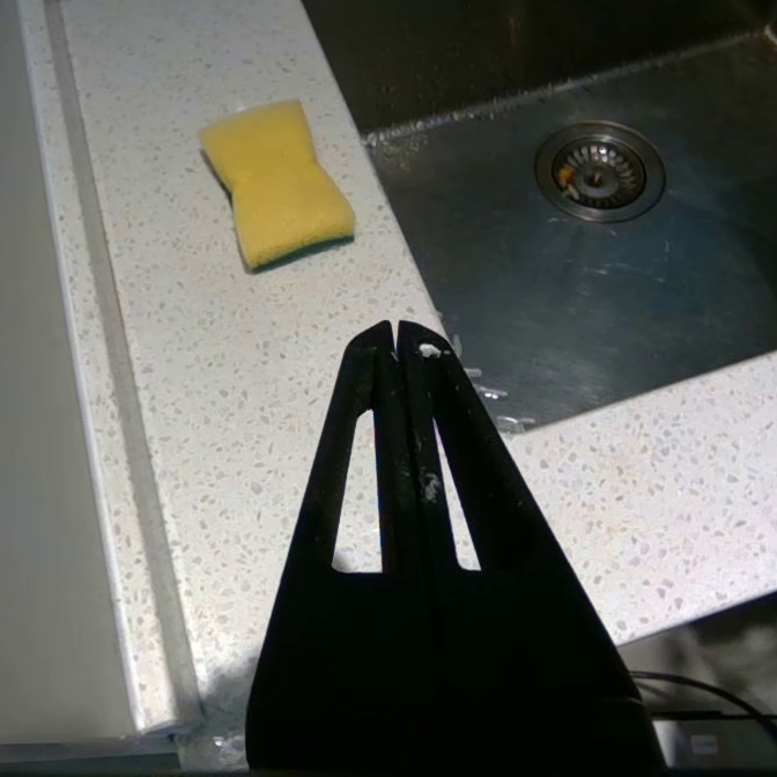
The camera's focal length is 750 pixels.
(1) Width across the drain seen at (599, 168), please.
A. 116 millimeters
B. 78 millimeters
Solution: A.
(2) What's the range from the camera to the drain seen at (599, 168)?
A. 1363 millimeters
B. 699 millimeters
Solution: B.
